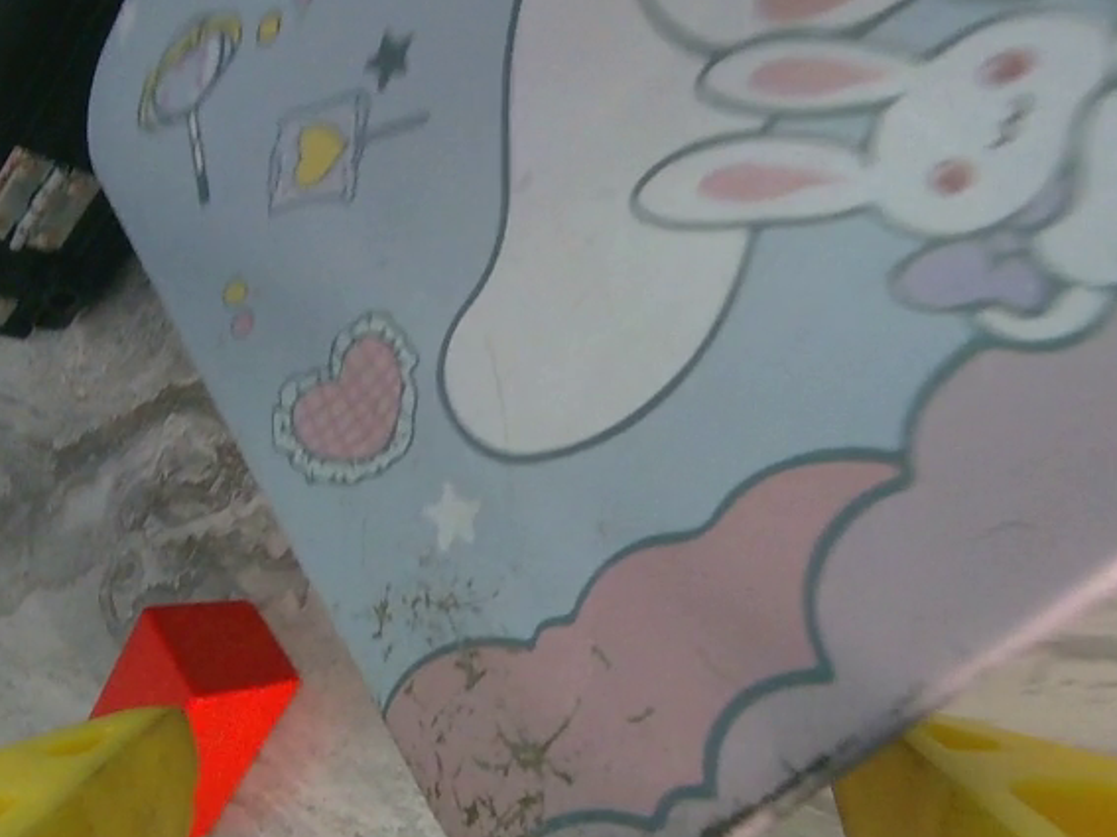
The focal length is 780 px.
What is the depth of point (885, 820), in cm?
8.1
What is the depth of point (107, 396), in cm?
25.4
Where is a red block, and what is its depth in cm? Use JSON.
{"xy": [209, 684], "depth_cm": 16.8}
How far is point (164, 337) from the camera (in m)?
0.235
